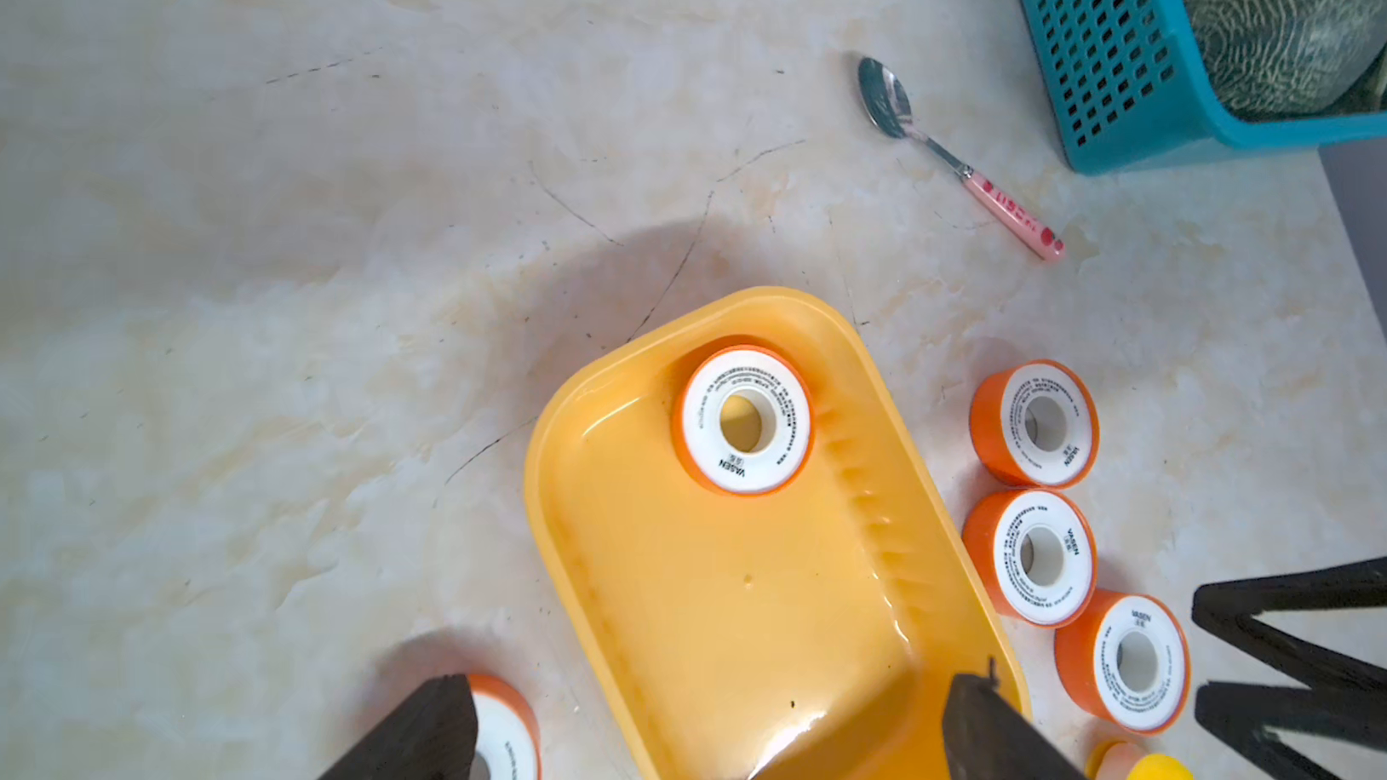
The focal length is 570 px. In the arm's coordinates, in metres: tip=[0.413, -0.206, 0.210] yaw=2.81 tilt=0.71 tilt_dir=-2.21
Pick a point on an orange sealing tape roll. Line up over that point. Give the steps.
Orange sealing tape roll: at (1123, 648)
Spot straight below the gripper: (596, 586)
Offset right in the picture ≈ 0.301 m
Offset up in the picture ≈ -0.040 m
Picture right, in the arm's axes = (cos(yaw), sin(yaw)) = (cos(2.81), sin(2.81)) = (-0.946, 0.326)
Picture up, in the arm's axes = (-sin(yaw), cos(yaw)) = (-0.326, -0.946)
Move = offset right × picture right + offset up × picture up = 0.301 × (-0.946, 0.326) + (-0.040) × (-0.326, -0.946) = (-0.272, 0.136) m
New position = tip + move = (0.413, -0.206) + (-0.272, 0.136) = (0.141, -0.070) m
Length of the move = √((-0.272)² + 0.136²) = 0.304 m
Lined up already (within 0.02 m)? 0.304 ≥ 0.02, so no
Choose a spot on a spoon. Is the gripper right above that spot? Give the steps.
Spoon: at (879, 83)
Spot straight below the gripper: (596, 586)
Offset right in the picture ≈ 0.158 m
Offset up in the picture ≈ 0.269 m
Picture right, in the arm's axes = (cos(yaw), sin(yaw)) = (cos(2.81), sin(2.81)) = (-0.946, 0.326)
Picture up, in the arm's axes = (-sin(yaw), cos(yaw)) = (-0.326, -0.946)
Move = offset right × picture right + offset up × picture up = 0.158 × (-0.946, 0.326) + 0.269 × (-0.326, -0.946) = (-0.237, -0.203) m
New position = tip + move = (0.413, -0.206) + (-0.237, -0.203) = (0.176, -0.409) m
Length of the move = √((-0.237)² + (-0.203)²) = 0.312 m
Lined up (within 0.02 m)? 0.312 ≥ 0.02, so no
